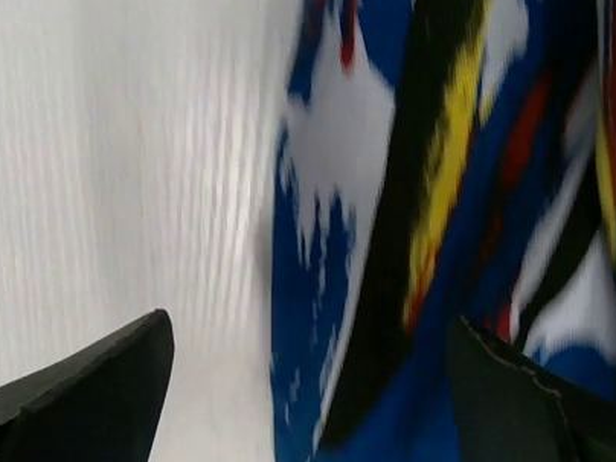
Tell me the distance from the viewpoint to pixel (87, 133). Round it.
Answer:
About 19cm.
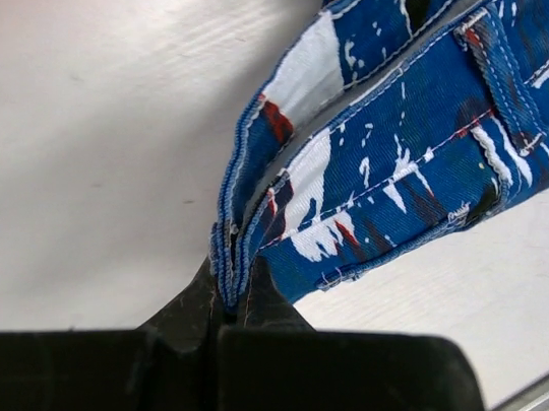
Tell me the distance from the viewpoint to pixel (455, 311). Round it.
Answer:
About 29cm.
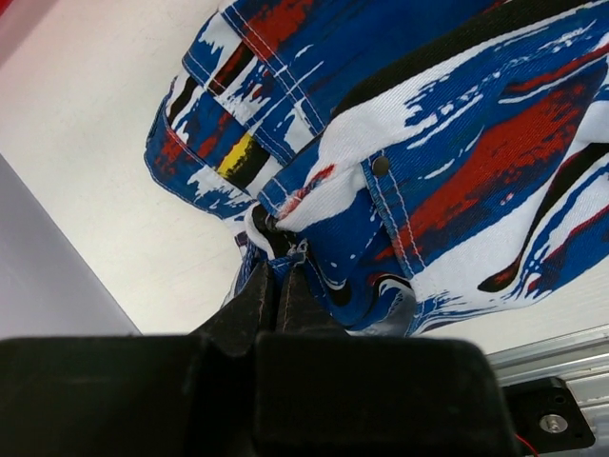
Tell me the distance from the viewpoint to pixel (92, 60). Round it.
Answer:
About 30cm.
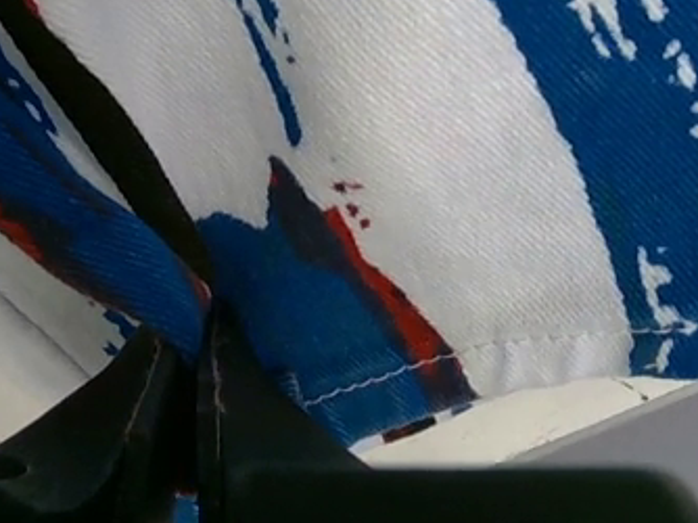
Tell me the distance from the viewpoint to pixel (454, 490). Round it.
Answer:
About 3cm.
